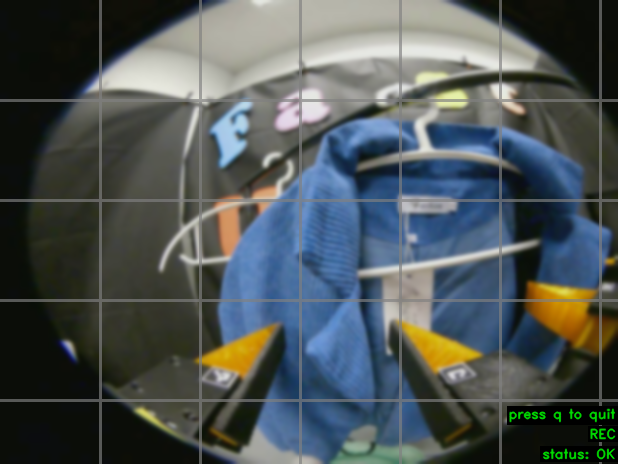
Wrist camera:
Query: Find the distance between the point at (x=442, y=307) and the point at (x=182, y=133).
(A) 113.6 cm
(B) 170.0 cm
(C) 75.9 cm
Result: A
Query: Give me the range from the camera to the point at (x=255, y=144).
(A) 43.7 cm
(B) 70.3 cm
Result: B
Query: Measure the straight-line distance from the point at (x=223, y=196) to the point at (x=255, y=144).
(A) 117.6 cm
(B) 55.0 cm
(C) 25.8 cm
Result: C
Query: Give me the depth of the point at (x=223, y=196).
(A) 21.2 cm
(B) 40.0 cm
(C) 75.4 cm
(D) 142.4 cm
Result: C
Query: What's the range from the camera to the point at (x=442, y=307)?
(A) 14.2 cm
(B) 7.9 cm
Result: A
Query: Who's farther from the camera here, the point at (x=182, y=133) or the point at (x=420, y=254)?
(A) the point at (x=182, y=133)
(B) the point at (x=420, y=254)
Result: A
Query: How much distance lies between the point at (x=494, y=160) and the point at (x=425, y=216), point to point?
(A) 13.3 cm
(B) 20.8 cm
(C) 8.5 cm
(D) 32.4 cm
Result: C
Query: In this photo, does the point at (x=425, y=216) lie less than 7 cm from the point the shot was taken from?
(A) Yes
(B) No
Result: B
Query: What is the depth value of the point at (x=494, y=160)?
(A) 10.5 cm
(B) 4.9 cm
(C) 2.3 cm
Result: A
